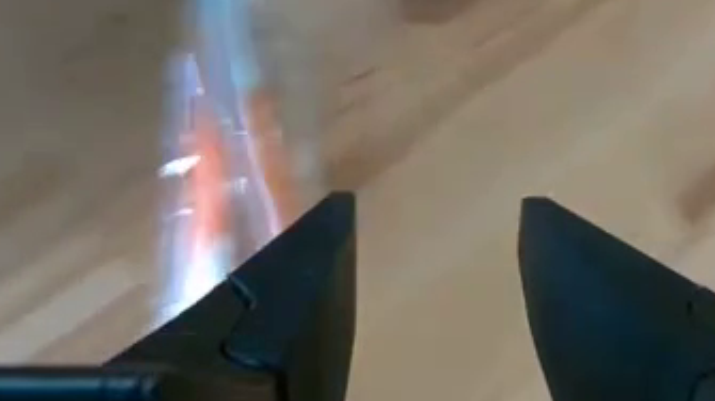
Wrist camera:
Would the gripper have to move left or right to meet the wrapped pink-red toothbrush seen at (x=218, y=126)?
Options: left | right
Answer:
left
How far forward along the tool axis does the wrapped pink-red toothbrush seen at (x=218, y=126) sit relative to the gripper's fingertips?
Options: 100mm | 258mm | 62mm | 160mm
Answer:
62mm
